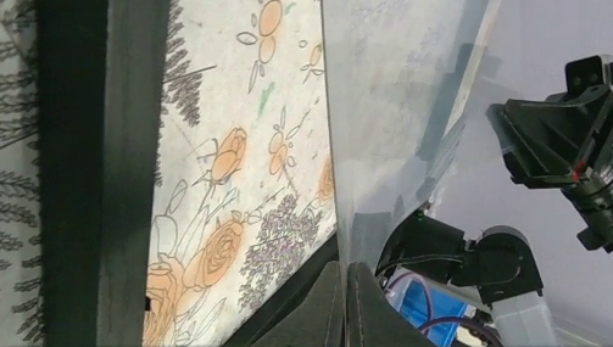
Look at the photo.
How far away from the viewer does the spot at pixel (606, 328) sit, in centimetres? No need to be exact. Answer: Depth: 81 cm.
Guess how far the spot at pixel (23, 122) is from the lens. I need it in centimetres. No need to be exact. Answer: Maybe 10 cm.
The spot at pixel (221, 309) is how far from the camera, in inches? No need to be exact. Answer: The camera is 8 in from the spot at pixel (221, 309).
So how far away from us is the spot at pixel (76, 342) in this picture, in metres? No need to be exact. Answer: Looks like 0.12 m.
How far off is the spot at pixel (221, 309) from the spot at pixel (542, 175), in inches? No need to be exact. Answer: Roughly 13 in in a straight line.
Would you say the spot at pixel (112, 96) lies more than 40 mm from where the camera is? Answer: yes
